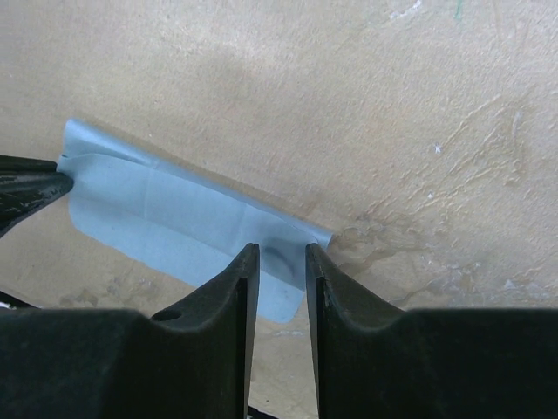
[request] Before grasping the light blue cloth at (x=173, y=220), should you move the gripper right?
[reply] No
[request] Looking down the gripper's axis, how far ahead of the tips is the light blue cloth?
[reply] 0.026 metres
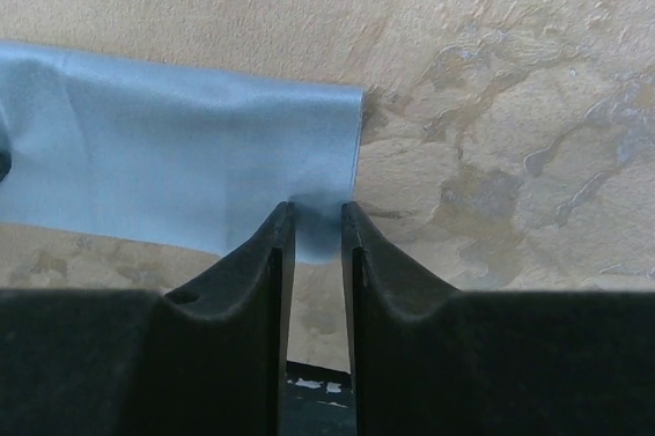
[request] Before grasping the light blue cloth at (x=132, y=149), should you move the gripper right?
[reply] No
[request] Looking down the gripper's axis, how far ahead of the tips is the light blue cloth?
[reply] 0.016 metres
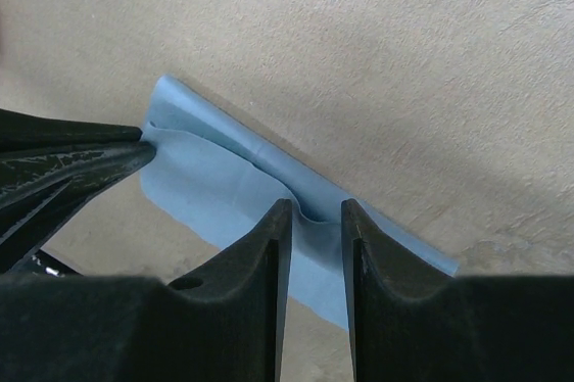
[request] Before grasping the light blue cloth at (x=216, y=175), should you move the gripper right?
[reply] No
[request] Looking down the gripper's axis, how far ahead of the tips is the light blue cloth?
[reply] 0.021 metres
